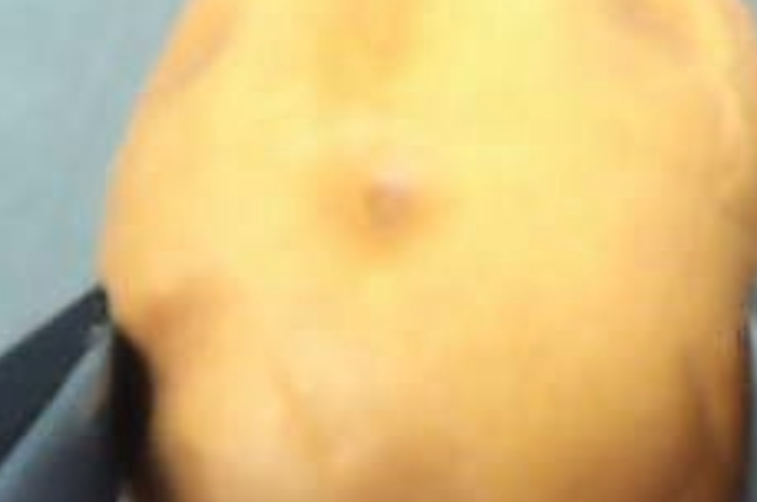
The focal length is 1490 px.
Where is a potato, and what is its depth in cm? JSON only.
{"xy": [441, 196], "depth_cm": 10.9}
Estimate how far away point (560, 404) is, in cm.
10.5
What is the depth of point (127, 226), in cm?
12.1
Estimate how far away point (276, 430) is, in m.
0.104
